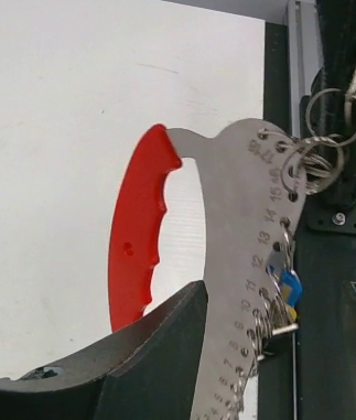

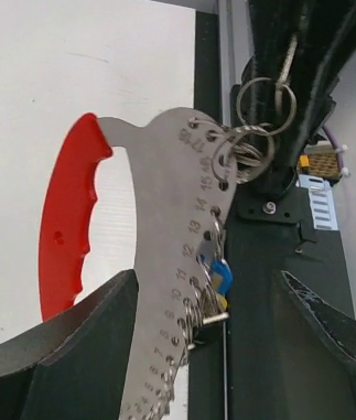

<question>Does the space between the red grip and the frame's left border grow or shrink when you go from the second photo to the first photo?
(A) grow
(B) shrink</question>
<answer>(A) grow</answer>
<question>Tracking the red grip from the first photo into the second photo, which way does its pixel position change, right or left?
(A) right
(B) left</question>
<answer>(B) left</answer>
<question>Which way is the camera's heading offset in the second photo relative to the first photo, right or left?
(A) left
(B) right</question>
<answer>(B) right</answer>
